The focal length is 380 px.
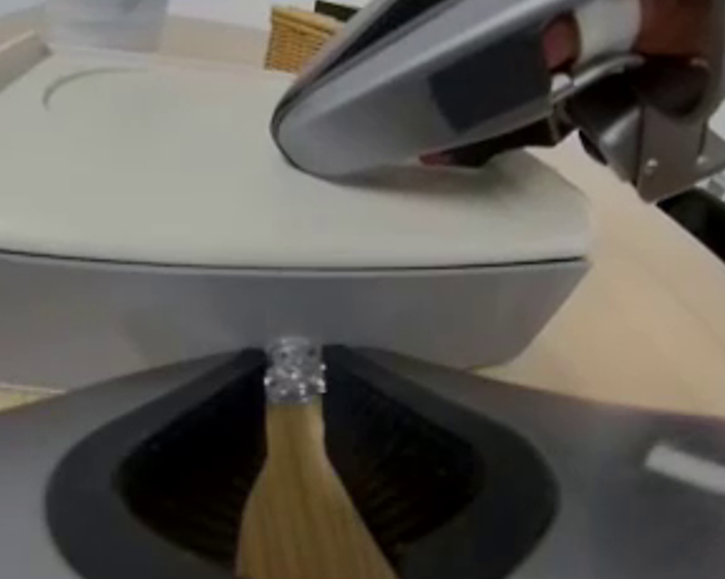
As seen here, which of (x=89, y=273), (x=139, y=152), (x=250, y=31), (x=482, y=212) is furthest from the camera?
(x=250, y=31)

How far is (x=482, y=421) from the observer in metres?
0.08

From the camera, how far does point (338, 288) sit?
0.10m

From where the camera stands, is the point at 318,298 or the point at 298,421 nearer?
the point at 318,298

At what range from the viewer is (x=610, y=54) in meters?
0.08

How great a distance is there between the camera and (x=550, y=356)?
210 mm

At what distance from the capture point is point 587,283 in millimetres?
280

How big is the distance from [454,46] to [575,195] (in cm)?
10.3

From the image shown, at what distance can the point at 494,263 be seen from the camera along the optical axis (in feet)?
0.41

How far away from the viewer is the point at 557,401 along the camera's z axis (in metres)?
0.09

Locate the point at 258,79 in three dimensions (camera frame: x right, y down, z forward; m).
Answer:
(-0.051, -0.105, 0.165)

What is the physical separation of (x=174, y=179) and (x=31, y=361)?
69mm

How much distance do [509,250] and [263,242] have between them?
3.12 inches

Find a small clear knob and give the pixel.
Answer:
(290, 363)

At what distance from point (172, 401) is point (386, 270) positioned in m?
0.06

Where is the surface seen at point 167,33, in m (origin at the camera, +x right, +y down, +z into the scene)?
(-0.301, -0.394, 0.448)

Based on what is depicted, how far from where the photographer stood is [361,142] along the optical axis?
3.90 inches

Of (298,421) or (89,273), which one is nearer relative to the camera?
(89,273)
